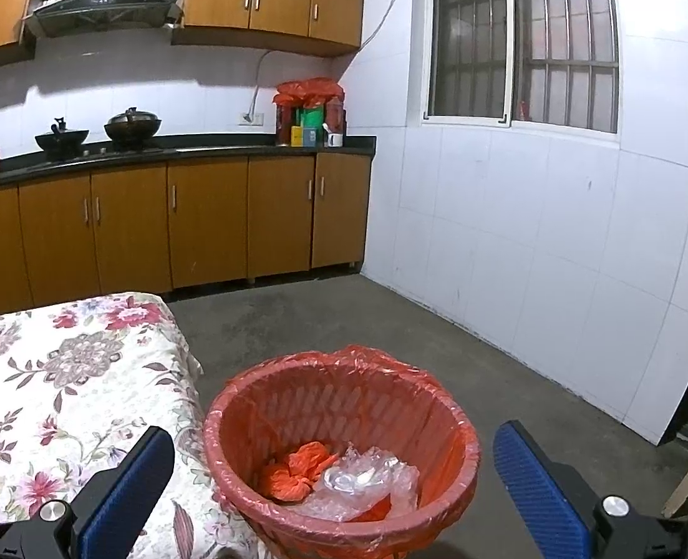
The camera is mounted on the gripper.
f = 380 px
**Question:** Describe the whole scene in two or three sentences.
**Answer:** This is a kitchen with wooden cabinets, a dark countertop holding cookware, and white tiled walls with a barred window. In the foreground, a bin lined with a thin red plastic bag holds some crumpled plastic, and a surface draped in floral cloth is on the left. Two gripper fingers with blue pads reach in from the bottom corners.

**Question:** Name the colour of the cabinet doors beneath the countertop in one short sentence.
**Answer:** The cabinet doors are a warm orange-brown.

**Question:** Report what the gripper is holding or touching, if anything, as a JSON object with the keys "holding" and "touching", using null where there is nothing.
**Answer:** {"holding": null, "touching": null}

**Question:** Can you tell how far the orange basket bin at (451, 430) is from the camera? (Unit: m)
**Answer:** The orange basket bin at (451, 430) sits about 0.39 metres away.

